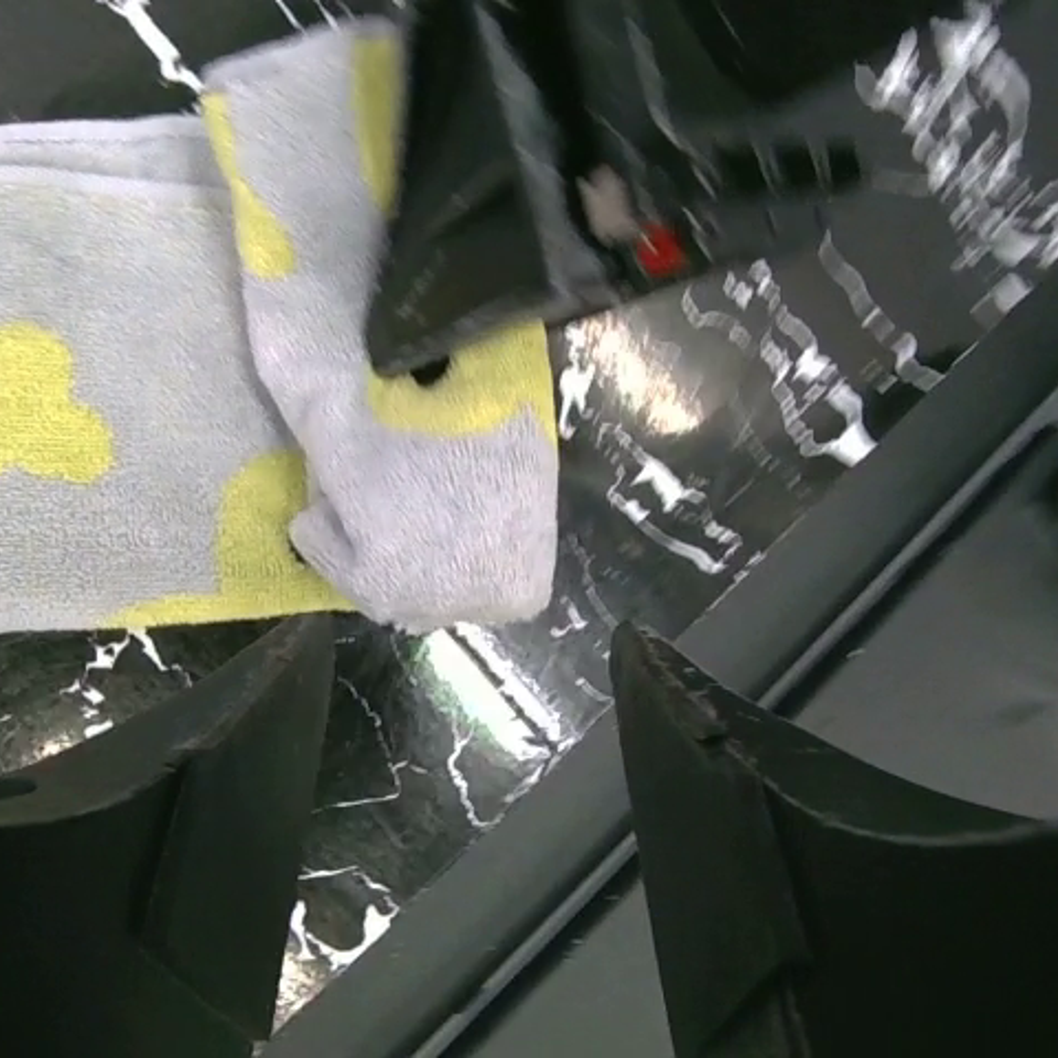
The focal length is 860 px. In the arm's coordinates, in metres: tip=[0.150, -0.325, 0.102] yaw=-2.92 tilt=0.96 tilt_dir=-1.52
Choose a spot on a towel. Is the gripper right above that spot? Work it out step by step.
Towel: pixel (34, 435)
Where the gripper would land: (415, 635)
Error right in the image ~ -0.093 m
Error up in the image ~ 0.049 m
Image right, in the arm's axes = (cos(yaw), sin(yaw)) = (cos(-2.92), sin(-2.92)) = (-0.976, -0.220)
Image up, in the arm's axes = (-sin(yaw), cos(yaw)) = (0.220, -0.976)
Move = error right * image right + error up * image up = -0.093 * (-0.976, -0.220) + 0.049 * (0.220, -0.976) = (0.102, -0.027) m
Goal = tip + move = (0.150, -0.325) + (0.102, -0.027) = (0.252, -0.352) m
Distance to move = sqrt(0.102**2 + (-0.027)**2) = 0.106 m
Lined up (within 0.02 m)? 0.106 >= 0.02, so no
